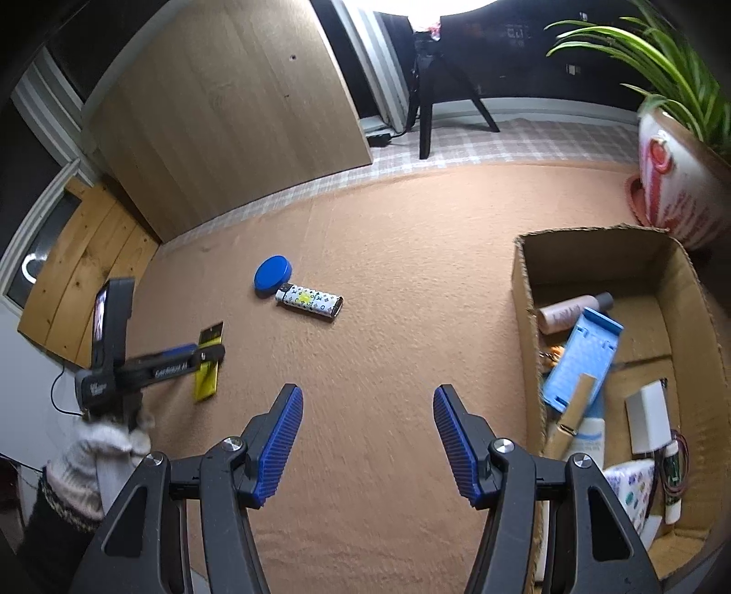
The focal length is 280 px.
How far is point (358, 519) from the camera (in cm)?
18.0
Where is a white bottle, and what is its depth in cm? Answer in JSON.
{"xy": [559, 316], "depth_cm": 17.5}
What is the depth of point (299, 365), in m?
0.263
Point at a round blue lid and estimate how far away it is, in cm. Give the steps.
Location: (275, 271)
Endpoints: (255, 289), (288, 260)
Span in pixels = sqrt((288 - 255)^2 + (289 - 260)^2) = 44 px
Physical span ≈ 5.1 cm
Distance = focal length * physical span / span in pixels = 280 * 5.1 / 44 = 32.5 cm
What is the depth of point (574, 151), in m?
0.280
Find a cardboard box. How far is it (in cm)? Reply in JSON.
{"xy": [580, 271], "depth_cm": 18.8}
